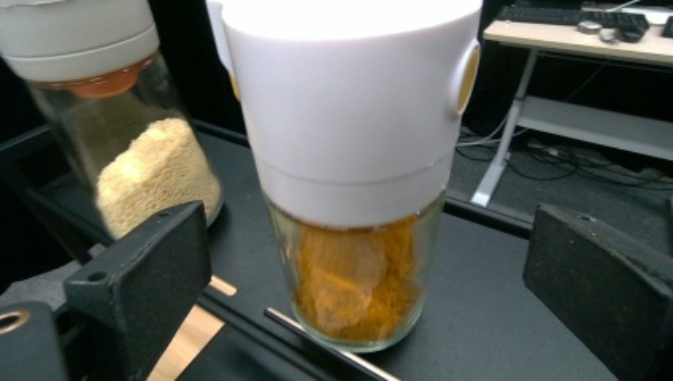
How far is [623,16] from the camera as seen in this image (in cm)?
114.2

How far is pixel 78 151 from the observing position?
0.482ft

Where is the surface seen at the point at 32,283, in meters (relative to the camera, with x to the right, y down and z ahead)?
(-1.027, 0.316, 1.160)

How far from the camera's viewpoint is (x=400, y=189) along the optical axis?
0.082 m

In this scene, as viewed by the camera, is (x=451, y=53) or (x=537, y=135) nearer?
(x=451, y=53)

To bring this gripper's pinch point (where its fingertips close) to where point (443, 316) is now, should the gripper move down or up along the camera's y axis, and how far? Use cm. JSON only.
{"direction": "down", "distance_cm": 4.8}

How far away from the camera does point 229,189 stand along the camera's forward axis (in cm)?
22.3

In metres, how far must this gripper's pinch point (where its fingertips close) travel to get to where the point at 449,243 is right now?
0.087

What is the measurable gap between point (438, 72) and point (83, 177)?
0.163 m

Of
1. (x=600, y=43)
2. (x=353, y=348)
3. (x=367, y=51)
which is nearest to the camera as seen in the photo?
(x=367, y=51)

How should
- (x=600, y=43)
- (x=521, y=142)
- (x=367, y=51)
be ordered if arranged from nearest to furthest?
(x=367, y=51), (x=600, y=43), (x=521, y=142)

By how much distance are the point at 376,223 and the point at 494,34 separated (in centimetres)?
130.9

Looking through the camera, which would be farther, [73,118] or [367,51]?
[73,118]

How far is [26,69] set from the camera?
0.417 feet

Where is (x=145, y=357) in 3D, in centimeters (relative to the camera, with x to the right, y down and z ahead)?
(-3.7, 3.2, 6.6)

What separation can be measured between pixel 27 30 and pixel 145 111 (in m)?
0.043

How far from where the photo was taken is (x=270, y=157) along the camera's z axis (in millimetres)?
84

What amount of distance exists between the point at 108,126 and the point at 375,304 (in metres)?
0.127

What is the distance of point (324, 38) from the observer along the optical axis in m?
0.060

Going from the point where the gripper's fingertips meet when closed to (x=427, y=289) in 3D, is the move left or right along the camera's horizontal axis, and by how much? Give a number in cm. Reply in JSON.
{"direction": "right", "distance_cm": 3.3}

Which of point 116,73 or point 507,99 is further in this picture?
point 507,99

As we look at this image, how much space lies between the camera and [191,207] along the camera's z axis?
0.280 feet

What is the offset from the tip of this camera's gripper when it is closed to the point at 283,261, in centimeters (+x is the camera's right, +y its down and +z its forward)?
(-2.7, 1.7, 0.4)

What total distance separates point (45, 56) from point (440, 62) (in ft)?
0.457

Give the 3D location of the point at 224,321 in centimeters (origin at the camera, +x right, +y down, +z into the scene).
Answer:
(-4.9, 5.8, 15.2)

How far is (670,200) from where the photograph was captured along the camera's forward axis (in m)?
1.551
